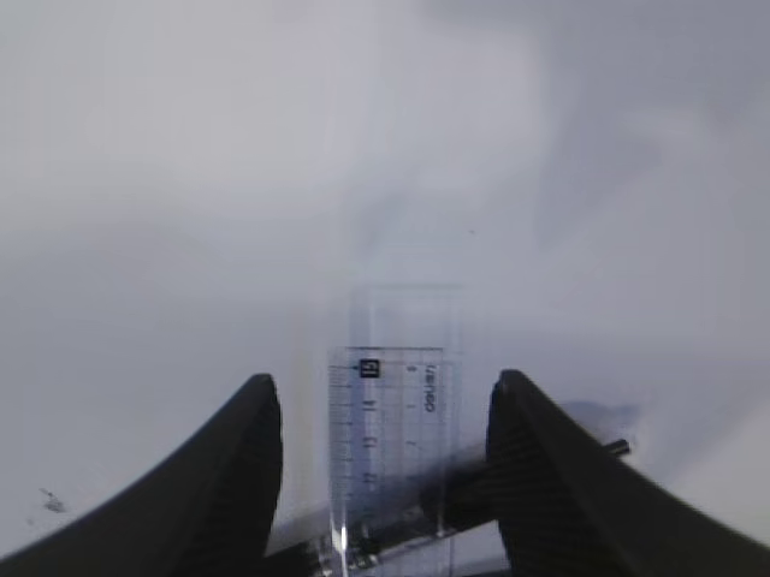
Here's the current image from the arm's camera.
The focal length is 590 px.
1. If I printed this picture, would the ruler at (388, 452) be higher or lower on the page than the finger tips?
lower
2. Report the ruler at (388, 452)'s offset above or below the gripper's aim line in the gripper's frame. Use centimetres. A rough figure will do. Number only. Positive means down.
4
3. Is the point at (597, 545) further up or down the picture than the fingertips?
down
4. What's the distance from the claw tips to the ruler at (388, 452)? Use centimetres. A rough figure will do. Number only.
5
